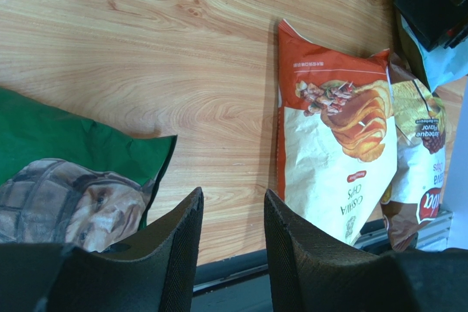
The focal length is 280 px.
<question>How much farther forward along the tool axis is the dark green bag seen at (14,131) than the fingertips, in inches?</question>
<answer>1.6 in</answer>
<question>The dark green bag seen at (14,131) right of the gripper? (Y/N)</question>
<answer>N</answer>
